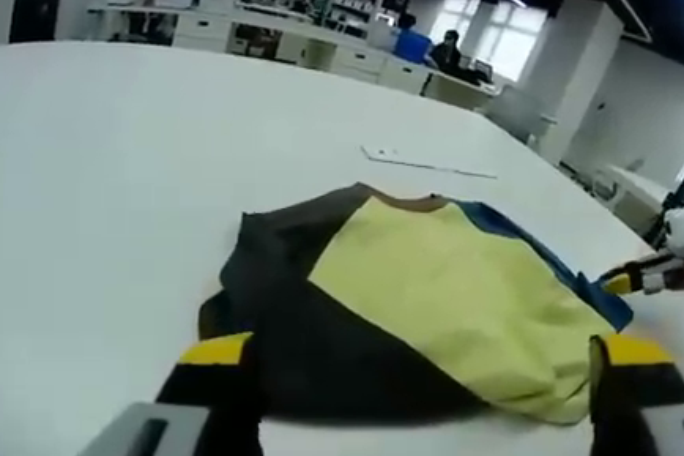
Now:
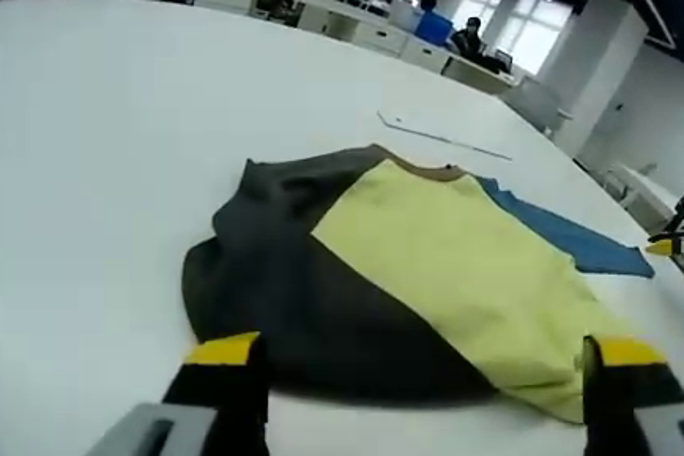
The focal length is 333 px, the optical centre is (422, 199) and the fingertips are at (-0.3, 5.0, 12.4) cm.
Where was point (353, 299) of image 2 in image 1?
[347, 335]
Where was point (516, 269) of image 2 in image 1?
[500, 290]
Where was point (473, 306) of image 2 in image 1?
[460, 331]
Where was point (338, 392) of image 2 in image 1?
[333, 416]
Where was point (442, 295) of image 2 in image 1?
[429, 323]
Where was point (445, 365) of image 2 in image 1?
[435, 387]
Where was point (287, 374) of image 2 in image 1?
[285, 403]
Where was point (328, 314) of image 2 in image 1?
[325, 352]
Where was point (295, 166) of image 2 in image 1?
[287, 214]
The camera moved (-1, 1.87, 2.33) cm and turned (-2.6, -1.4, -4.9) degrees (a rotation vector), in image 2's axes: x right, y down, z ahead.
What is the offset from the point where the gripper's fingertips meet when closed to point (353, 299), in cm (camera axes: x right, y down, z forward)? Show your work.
In image 1: (347, 335)
Lens distortion: too large to triangulate
Depth by eye ≈ 18.6 cm
Right of the camera ≈ -4.0 cm
Down from the camera ≈ 5.8 cm
Offset = (right, down, depth) - fingertips = (-4.0, 5.8, 18.6) - (-0.3, 5.0, 12.4) = (-3.7, 0.8, 6.2) cm
If I closed now, would that point be between the fingertips? no
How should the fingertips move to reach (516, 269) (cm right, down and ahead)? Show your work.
In image 1: (500, 290)
Lens distortion: small
Corrected for the turn = (500, 290) rotated by (2.6, 1.4, 4.9) degrees = (500, 281)
Parallax in x = 500 - 516 = -16 px
Pixels from centre = 500 - 422 = 78 px
Depth = (focal length × move right - pixels from centre × move ahead) / parallax = (333 × (-1) - 78 × 2.33) / (-16) = (-333 - 181.74) / (-16) = -514.74 / (-16) = 32.2 cm
Right of the camera ≈ 9.5 cm
Down from the camera ≈ 7.0 cm
Offset = (right, down, depth) - fingertips = (9.5, 7.0, 32.2) - (-0.3, 5.0, 12.4) = (9.8, 2.0, 19.8) cm
If I closed now, would that point be between the fingertips? no
